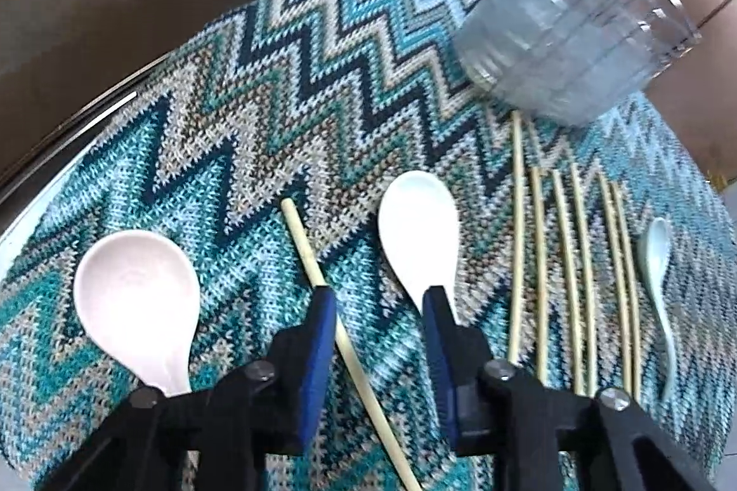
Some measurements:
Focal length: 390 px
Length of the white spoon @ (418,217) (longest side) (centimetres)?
around 6.7 centimetres
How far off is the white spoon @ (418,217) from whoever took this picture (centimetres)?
around 18.7 centimetres
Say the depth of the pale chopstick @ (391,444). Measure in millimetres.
around 145 millimetres
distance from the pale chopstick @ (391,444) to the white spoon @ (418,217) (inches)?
around 4.2 inches
